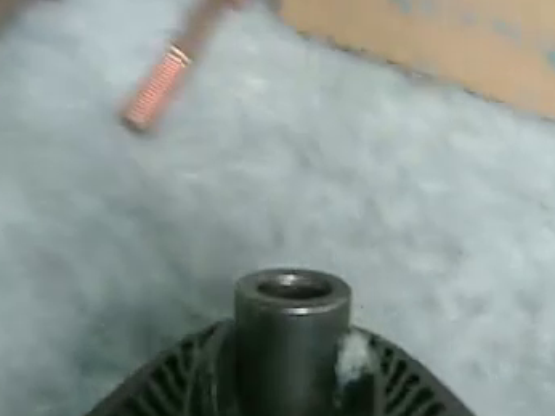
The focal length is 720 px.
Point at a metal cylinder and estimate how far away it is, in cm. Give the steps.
Pixel: (294, 314)
Opposite edges: (235, 390), (336, 393)
Size in pixels = sqrt((336 - 235)^2 + (393 - 390)^2) = 101 px
Physical size ≈ 1.6 cm
Distance from the camera = focal length * physical size / size in pixels = 720 * 1.6 / 101 = 11.4 cm
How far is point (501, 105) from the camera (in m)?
0.240
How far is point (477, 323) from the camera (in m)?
0.196
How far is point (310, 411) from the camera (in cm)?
11.3
